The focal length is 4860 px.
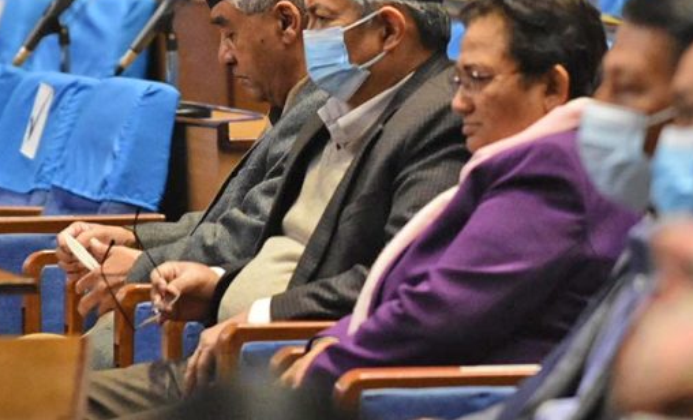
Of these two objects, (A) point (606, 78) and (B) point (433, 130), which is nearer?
(A) point (606, 78)

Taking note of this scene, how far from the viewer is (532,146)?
712cm

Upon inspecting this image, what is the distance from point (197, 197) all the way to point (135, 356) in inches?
47.7

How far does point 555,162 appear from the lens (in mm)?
7071

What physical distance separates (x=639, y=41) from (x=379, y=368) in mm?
1373

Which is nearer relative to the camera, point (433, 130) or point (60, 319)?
point (433, 130)

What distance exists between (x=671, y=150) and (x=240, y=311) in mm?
3468

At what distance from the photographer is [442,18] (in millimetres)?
8949

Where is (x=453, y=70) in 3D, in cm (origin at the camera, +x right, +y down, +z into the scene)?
(19, -25, 878)

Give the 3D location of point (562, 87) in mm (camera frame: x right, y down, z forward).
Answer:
(337, -190, 7565)

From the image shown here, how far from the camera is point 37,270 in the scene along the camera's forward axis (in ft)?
32.6

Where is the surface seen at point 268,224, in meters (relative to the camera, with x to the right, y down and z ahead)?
(-0.15, 0.03, 9.14)

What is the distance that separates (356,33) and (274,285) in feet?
1.59

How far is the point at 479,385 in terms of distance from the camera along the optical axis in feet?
23.1

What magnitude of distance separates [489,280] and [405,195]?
3.76 feet

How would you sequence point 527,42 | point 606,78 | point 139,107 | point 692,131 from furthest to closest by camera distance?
point 139,107 > point 527,42 > point 606,78 > point 692,131

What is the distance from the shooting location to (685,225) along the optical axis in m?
3.96

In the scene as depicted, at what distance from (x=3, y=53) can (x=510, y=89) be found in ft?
24.2

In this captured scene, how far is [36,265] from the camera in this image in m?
9.91

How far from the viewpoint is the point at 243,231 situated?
30.9 feet

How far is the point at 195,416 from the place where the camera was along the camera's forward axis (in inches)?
139

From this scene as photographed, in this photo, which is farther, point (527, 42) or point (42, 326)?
point (42, 326)

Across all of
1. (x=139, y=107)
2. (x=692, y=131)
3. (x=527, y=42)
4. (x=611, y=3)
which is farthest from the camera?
(x=611, y=3)
